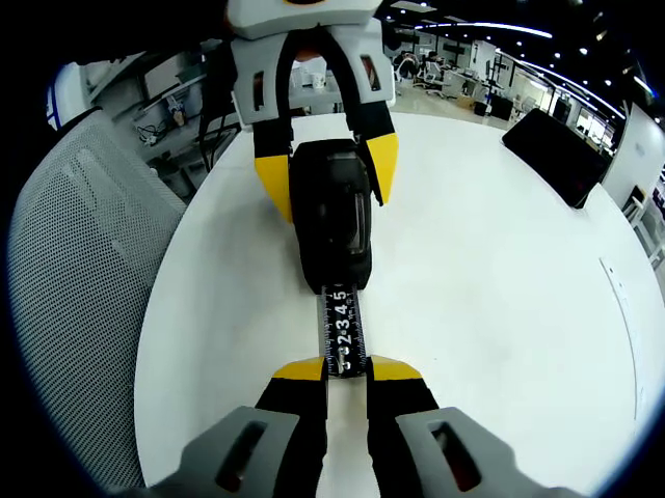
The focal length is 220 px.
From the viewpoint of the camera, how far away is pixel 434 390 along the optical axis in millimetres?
108

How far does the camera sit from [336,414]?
0.340ft

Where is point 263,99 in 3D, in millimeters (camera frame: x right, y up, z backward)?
(-45, 90, -98)

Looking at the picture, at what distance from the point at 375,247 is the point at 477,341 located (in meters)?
0.11

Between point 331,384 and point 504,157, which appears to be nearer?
point 331,384

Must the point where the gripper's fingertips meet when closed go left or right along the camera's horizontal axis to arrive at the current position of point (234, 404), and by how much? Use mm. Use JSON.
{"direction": "left", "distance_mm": 72}

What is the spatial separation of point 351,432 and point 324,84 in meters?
1.22

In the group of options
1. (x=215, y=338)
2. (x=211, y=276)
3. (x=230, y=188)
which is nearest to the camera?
(x=215, y=338)

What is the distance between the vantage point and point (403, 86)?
3.68 metres

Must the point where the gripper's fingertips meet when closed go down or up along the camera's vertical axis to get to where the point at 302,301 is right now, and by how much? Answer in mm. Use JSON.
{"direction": "up", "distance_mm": 29}

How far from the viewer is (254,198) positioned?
8.93 inches

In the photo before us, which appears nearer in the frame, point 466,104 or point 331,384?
point 331,384

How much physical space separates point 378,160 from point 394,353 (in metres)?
0.12

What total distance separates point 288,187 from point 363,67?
0.09 metres

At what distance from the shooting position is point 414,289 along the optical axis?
0.15 m

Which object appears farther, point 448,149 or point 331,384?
point 448,149

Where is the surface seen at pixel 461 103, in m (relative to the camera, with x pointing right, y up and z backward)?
(2.320, 2.919, -3.012)

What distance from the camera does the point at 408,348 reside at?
127 millimetres

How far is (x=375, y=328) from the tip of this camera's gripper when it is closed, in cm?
2.6

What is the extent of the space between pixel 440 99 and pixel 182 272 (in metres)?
4.89

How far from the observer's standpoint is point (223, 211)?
8.58 inches

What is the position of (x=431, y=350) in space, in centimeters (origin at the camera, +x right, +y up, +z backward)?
(5.9, -6.2, -12.5)

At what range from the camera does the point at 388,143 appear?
12.1 cm

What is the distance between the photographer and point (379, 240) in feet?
0.60

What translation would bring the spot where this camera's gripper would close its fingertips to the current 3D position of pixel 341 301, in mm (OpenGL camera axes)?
(-4, 33, -9)

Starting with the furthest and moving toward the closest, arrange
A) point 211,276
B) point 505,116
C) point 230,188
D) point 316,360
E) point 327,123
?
point 505,116, point 327,123, point 230,188, point 211,276, point 316,360

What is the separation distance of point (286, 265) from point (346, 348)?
0.273 feet
